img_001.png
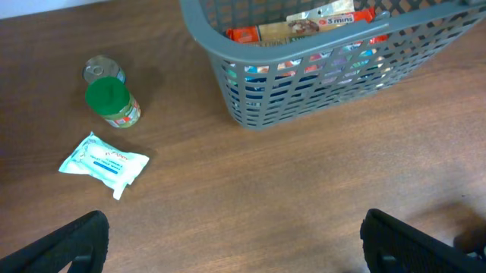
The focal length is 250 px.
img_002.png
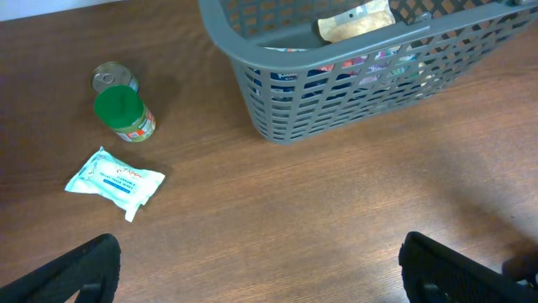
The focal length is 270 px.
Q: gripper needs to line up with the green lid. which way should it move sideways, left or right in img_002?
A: left
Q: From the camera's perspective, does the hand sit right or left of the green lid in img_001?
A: right
